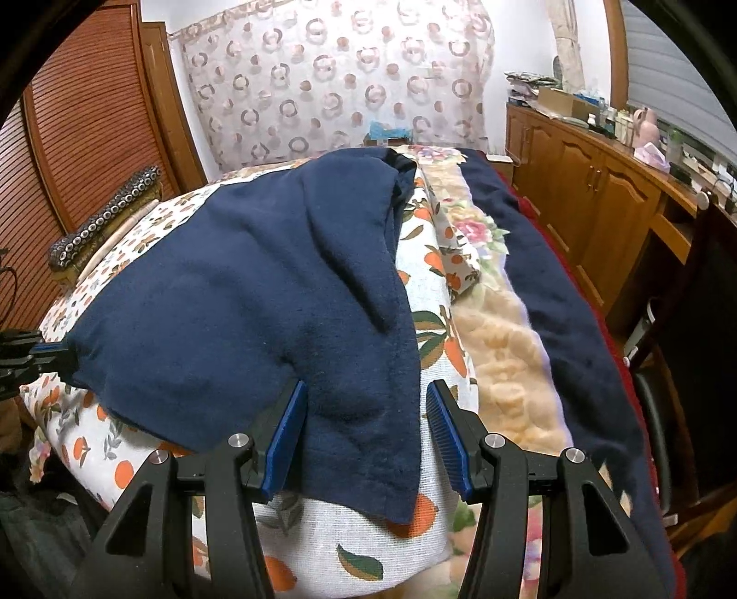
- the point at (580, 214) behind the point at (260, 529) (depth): 0.90 m
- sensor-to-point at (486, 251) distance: 0.62 m
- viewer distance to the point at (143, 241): 0.33 m
